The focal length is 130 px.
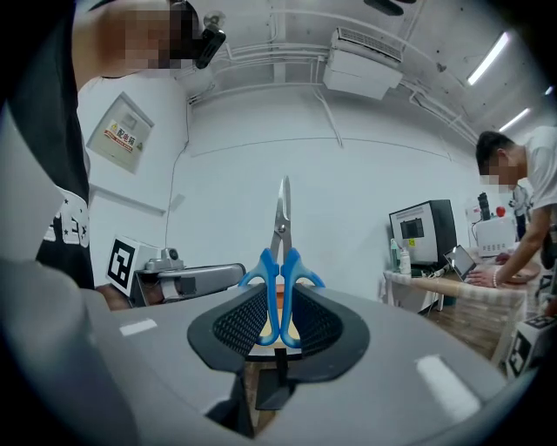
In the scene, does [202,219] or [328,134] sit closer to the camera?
[202,219]

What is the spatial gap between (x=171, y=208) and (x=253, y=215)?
85.7 cm

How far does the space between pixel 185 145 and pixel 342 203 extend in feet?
6.073

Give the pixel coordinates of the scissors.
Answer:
(281, 260)

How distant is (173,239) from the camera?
3.572 feet

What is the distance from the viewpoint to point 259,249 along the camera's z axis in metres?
1.064

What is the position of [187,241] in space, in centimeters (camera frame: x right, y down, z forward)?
(-87.6, 20.5, 108.6)

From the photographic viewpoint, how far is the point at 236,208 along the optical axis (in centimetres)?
113.0

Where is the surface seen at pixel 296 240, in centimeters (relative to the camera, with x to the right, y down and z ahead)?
(13.3, 17.1, 107.0)

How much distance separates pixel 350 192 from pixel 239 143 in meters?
1.225

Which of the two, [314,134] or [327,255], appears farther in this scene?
[314,134]

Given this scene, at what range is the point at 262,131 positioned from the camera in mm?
1265

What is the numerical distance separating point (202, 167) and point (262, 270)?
1.495 m

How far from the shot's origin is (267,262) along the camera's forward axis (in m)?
0.111

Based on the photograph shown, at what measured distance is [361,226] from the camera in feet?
3.522

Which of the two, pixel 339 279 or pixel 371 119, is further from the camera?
pixel 371 119

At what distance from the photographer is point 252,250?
1064mm

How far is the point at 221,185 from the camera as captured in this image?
1.174 meters
